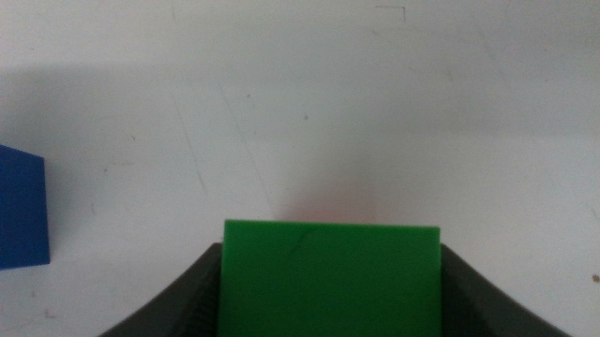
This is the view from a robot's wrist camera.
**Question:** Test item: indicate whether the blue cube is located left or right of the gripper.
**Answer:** Left.

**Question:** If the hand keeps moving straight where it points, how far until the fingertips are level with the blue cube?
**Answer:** About 5.5 centimetres.

